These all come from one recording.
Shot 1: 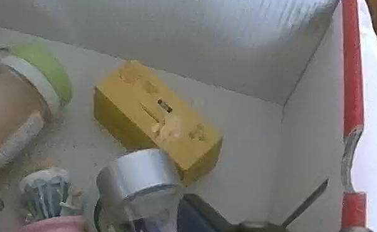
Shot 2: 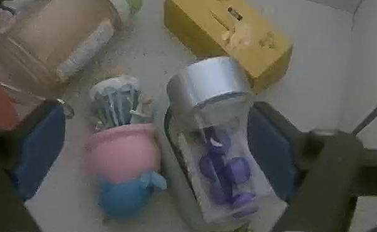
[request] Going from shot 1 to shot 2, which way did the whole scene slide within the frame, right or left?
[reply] Right
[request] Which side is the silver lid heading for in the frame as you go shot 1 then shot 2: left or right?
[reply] Right
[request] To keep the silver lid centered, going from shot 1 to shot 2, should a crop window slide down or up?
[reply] Up
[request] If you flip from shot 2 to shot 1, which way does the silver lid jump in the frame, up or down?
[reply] Down
